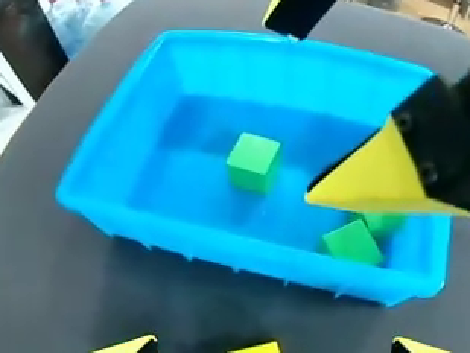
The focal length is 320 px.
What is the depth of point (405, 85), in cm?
21.0
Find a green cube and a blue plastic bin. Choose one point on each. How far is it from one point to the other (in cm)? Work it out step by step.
Green cube: pixel (253, 159), depth ≈ 21.2 cm
Blue plastic bin: pixel (145, 174), depth ≈ 24.3 cm
Difference across the image ≈ 9.0 cm
Depth difference = 24.3 - 21.2 = 3.1 cm
Total distance = √(difference across the image² + depth difference²) = √(9.0² + 3.1²) = 9.5 cm
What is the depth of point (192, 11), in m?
0.368
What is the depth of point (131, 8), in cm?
39.1
